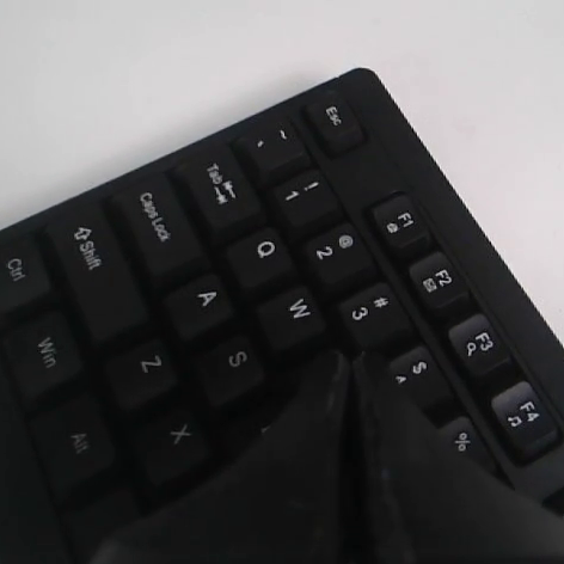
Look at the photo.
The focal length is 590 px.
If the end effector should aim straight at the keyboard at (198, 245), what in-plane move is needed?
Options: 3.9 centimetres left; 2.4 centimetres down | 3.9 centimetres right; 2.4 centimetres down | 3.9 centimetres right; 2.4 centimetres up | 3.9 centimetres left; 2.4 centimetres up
3.9 centimetres left; 2.4 centimetres up
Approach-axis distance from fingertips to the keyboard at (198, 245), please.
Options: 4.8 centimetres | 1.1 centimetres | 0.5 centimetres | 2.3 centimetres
4.8 centimetres
